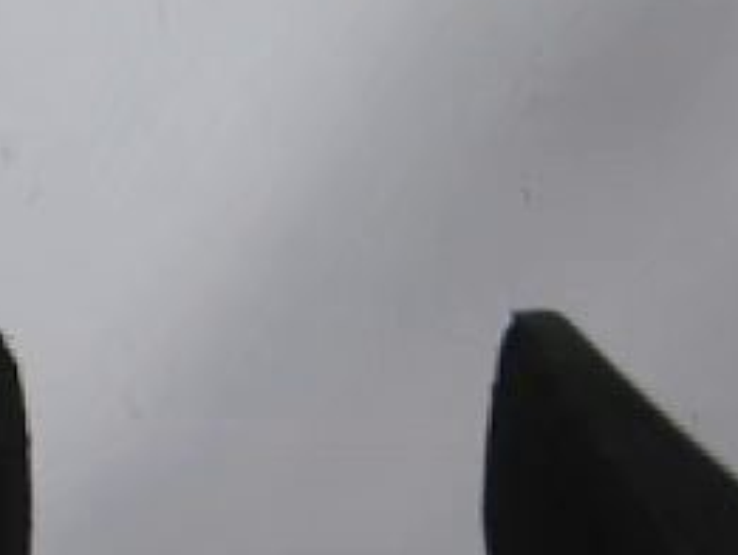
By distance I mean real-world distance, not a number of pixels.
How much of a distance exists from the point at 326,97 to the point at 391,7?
0.082ft

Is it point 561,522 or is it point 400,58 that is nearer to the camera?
point 561,522

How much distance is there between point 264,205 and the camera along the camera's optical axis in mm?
319

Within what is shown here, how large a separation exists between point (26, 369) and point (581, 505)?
0.249m

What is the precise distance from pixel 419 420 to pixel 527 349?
0.741 ft

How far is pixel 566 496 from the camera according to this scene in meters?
0.101

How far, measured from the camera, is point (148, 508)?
34.2 cm

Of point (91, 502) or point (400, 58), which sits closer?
point (400, 58)

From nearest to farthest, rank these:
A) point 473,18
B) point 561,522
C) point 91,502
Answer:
point 561,522, point 473,18, point 91,502

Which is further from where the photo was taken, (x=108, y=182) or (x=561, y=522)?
(x=108, y=182)

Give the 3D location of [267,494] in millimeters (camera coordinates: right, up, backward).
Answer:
(-25, -52, -343)

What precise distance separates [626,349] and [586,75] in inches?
2.66

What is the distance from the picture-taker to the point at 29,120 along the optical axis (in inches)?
12.09

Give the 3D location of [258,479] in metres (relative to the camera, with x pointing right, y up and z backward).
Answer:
(-0.027, -0.049, -0.342)

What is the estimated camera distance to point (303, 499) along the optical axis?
1.129 ft

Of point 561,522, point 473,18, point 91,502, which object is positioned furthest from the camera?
point 91,502

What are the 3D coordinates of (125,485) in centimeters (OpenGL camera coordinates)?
(-5.9, -5.0, -33.9)

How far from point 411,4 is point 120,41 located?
0.066 meters

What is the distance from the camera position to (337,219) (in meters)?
0.321

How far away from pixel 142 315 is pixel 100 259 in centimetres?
1.7

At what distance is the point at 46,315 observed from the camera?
1.060 feet

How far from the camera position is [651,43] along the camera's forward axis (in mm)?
315

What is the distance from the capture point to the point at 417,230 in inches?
12.75
